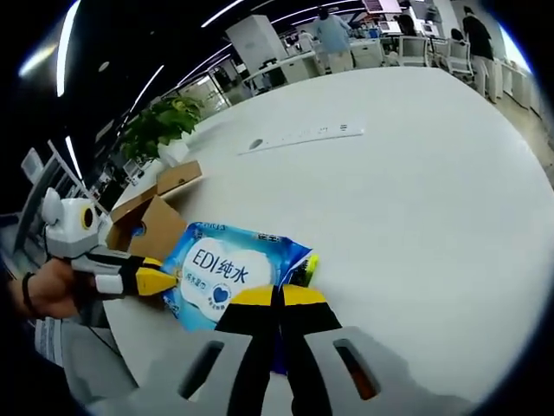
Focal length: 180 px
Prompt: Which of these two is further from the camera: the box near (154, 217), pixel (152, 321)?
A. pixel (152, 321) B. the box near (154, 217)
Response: B.

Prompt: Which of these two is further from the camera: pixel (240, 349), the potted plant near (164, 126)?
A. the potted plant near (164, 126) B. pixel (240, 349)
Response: A.

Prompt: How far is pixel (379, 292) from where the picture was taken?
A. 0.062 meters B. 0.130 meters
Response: B.

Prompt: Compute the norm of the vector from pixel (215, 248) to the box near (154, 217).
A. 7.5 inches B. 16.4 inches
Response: A.

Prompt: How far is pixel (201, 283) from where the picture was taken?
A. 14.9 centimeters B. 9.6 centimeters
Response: A.

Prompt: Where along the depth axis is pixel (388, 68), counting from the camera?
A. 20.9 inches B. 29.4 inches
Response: A.

